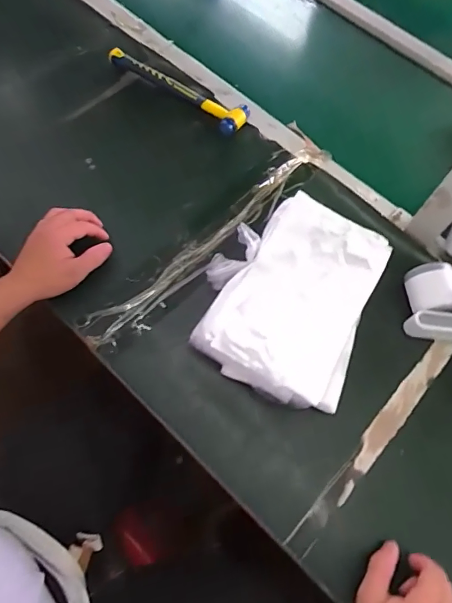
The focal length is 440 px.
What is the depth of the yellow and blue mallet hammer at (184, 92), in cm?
68.3
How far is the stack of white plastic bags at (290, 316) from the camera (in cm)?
53.6
